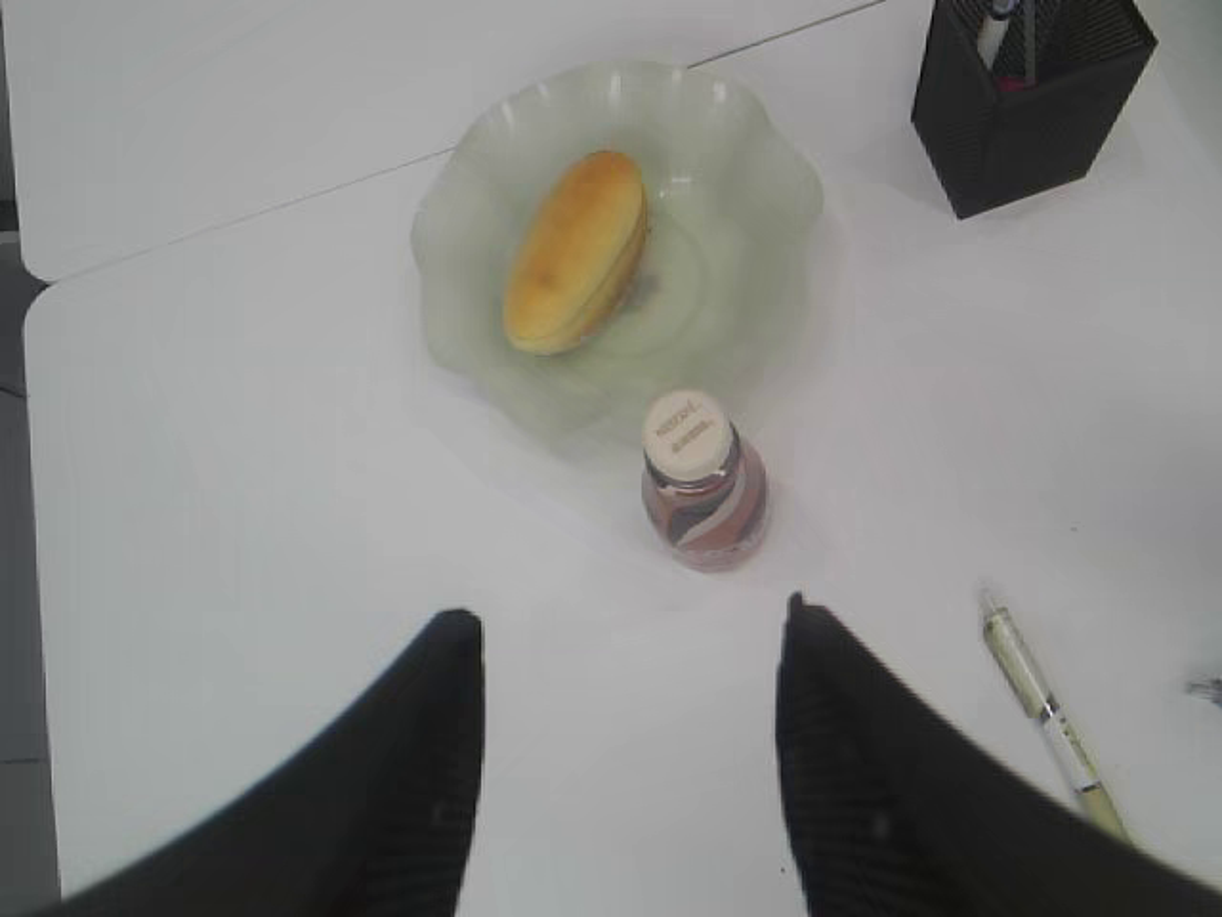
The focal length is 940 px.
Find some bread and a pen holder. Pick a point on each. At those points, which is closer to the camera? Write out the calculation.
Bread: pixel (573, 251), depth ~ 48.1 cm
Pen holder: pixel (1022, 115), depth ~ 43.6 cm
Comparison: 43.6 < 48.1
Closer: pen holder
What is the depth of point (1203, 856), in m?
0.414
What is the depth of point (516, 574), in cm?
50.4
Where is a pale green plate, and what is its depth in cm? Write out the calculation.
Pixel: (764, 193)
Edge pixels: (493, 401), (737, 85)
Size in the image = sqrt((737 - 493)**2 + (401 - 85)**2) = 399 px
Actual size ~ 21.5 cm
Distance = focal length * actual size / size in the image = 940 * 21.5 / 399 = 50.7 cm
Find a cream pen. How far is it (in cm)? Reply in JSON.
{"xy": [1041, 711], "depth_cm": 43.5}
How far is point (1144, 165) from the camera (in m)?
0.510
